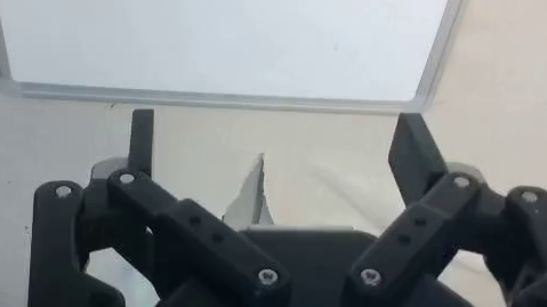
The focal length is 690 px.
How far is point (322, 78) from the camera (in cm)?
62.0
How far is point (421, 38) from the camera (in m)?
0.590
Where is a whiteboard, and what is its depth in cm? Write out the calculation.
Pixel: (222, 14)
Edges: (0, 17), (441, 17)
Size in the image = 441 - 0 = 441 px
Actual size ≈ 36.4 cm
Distance from the camera = focal length · actual size / size in the image = 690 · 36.4 / 441 = 57.0 cm
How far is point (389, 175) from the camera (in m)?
0.701
